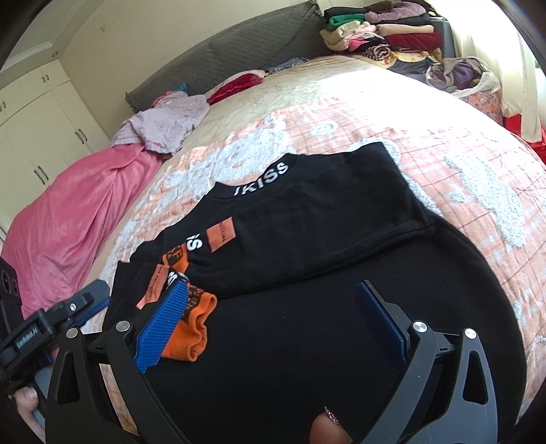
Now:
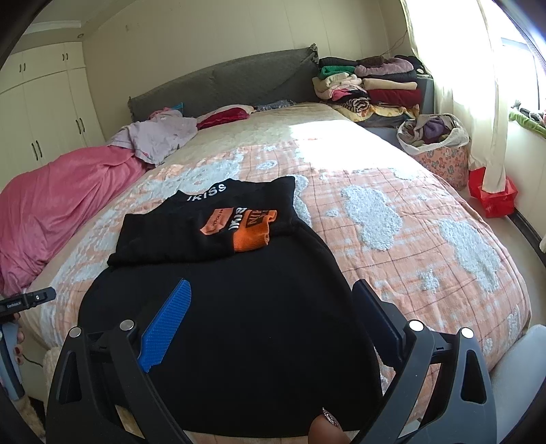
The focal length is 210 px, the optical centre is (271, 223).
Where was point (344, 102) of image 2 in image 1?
[363, 51]
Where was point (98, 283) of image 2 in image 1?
hidden
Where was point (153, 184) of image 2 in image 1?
[175, 177]
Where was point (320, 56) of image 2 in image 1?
[323, 8]
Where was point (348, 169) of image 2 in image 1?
[430, 128]
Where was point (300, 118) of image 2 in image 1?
[326, 72]
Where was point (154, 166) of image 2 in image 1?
[171, 154]
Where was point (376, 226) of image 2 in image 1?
[506, 212]
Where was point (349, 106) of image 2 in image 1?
[369, 54]
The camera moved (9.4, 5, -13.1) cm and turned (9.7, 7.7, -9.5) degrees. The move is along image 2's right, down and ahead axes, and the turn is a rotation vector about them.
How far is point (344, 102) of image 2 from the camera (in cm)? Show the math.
In image 1: (363, 51)
Lens distortion: too large to triangulate
Depth: about 139.2 cm
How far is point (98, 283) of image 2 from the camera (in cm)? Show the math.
In image 1: hidden, so can't triangulate
Depth: about 27.0 cm
